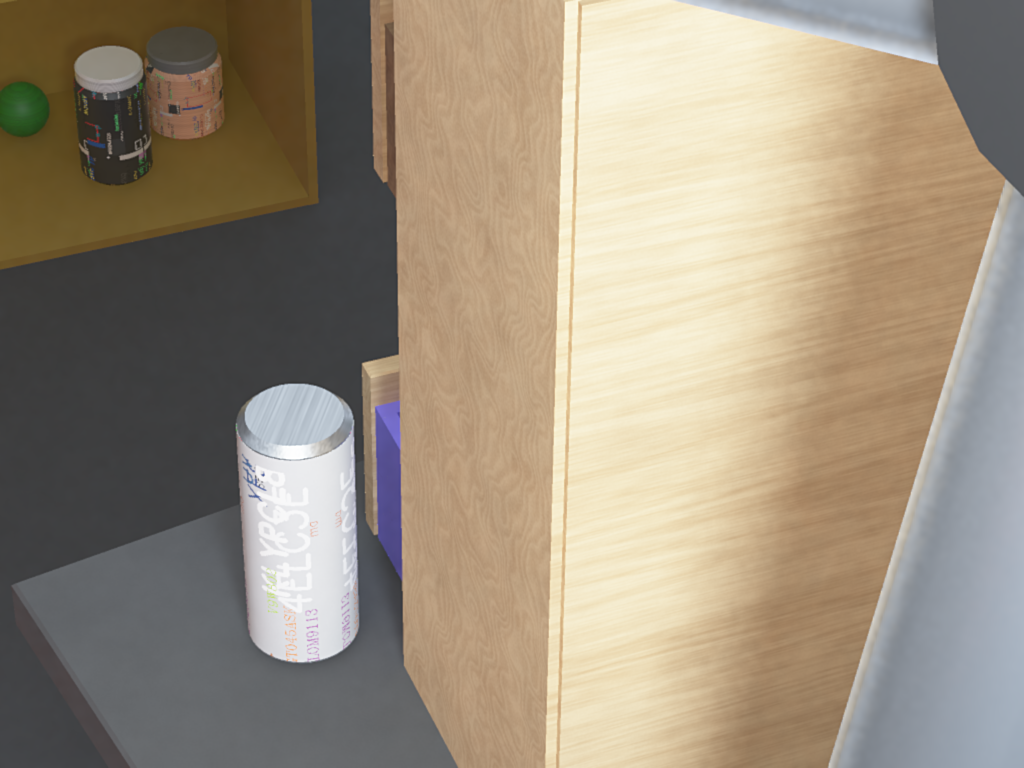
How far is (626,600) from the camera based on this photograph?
118.1cm

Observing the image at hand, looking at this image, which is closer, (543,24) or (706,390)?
(543,24)

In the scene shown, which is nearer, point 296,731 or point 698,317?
point 698,317

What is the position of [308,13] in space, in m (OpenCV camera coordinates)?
(-0.194, -0.353, 2.835)

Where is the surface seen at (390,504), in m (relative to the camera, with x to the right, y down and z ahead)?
(-0.058, 0.058, 1.432)

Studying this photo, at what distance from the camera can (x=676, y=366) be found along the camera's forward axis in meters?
1.115

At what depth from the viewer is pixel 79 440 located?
2.680 metres

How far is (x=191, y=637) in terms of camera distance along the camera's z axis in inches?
56.12

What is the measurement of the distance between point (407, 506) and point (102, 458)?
135.8 cm

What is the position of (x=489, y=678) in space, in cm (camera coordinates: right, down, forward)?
(-1.0, 12.6, 127.7)

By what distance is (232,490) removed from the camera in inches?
103.46

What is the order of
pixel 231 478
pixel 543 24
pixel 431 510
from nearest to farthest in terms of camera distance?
pixel 543 24 → pixel 431 510 → pixel 231 478

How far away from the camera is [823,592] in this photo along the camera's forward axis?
122.4 cm

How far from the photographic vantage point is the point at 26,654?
8.078 feet

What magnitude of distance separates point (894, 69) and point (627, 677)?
11.26 inches

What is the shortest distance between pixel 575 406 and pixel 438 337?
139 mm

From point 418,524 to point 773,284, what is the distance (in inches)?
10.99

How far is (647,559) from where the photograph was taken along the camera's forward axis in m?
1.172

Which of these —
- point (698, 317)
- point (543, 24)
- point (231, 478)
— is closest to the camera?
point (543, 24)

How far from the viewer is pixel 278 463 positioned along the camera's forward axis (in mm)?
1331

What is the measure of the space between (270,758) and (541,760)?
7.14 inches

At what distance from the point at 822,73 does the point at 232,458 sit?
1.655 m
